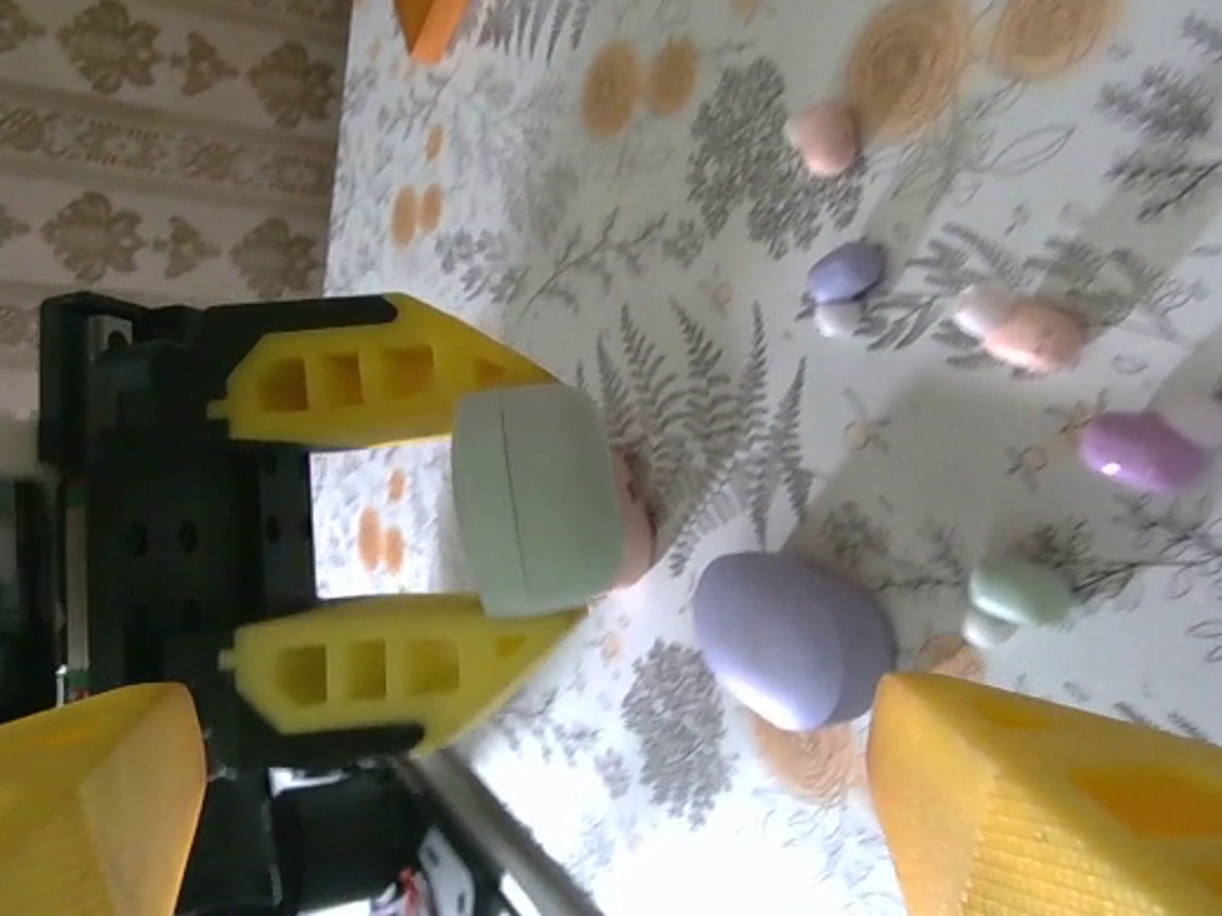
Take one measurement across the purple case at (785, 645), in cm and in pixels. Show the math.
Actual size ≈ 4.4 cm
Edges: (754, 709), (826, 565)
Apparent size = sqrt((826 - 754)^2 + (709 - 565)^2) = 161 px
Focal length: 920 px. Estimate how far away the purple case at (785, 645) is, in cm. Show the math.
Depth = focal length * actual size / apparent size = 920 * 4.4 / 161 = 25.1 cm
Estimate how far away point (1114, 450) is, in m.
0.188
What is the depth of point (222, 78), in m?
0.720
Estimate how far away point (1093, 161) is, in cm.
20.9
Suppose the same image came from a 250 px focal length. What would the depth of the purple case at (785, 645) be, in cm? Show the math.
Depth = focal length * actual size / apparent size = 250 * 4.4 / 161 = 6.8 cm
